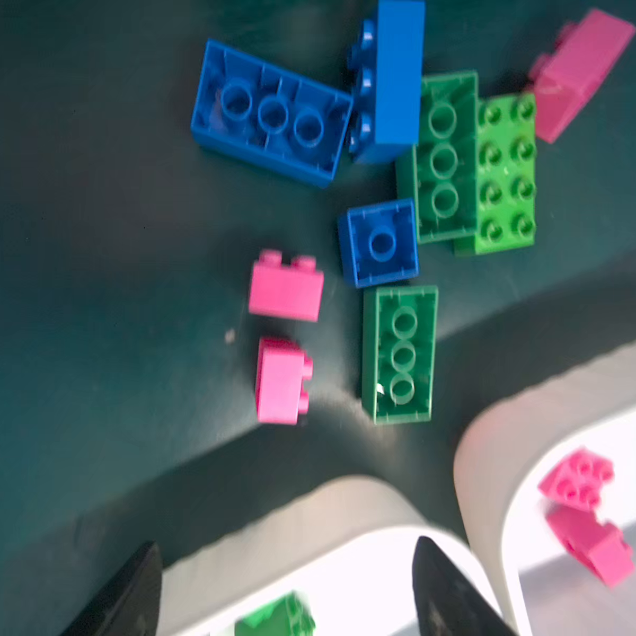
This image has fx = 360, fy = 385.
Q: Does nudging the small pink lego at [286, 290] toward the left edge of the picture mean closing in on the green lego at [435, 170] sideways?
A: no
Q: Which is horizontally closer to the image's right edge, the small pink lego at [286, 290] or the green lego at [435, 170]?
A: the green lego
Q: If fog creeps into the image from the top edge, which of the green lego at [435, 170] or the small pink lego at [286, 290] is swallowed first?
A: the green lego
